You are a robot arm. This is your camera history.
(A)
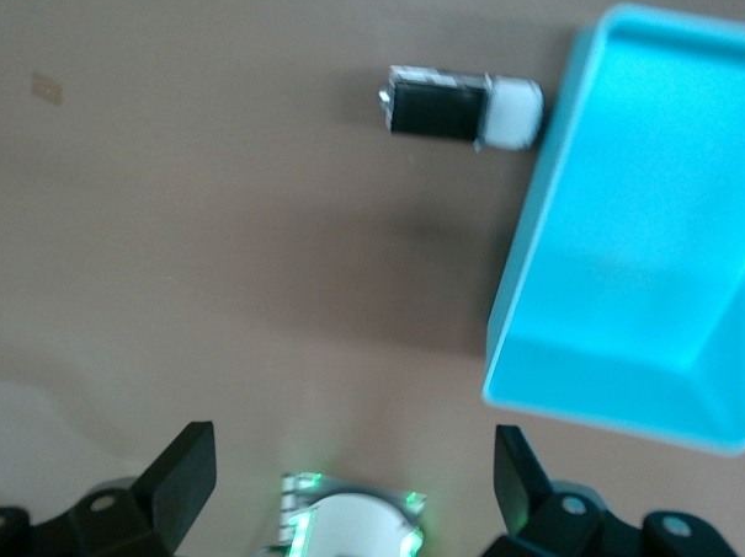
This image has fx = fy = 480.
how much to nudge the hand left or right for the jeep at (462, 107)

I'd say 6.9 centimeters right.

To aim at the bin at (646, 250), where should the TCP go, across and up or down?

Move 25.5 centimeters right and 3.9 centimeters up to align with the bin at (646, 250).

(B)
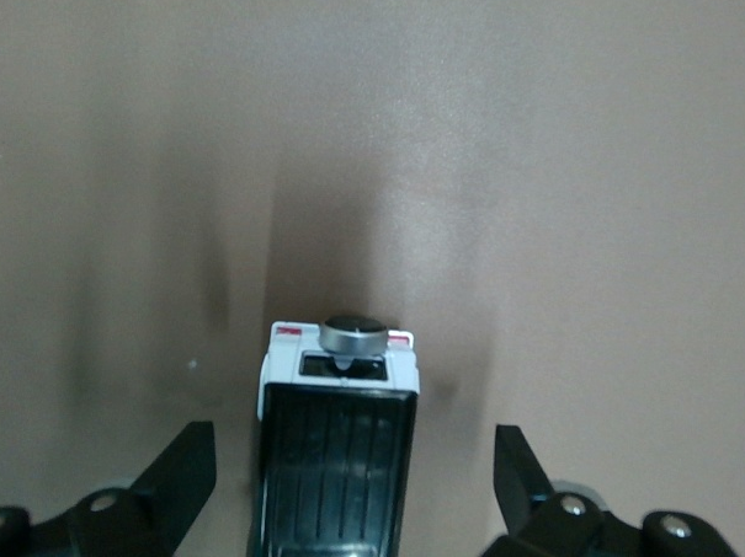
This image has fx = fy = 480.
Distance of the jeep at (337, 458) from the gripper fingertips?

Around 3.3 centimeters, I'd say.

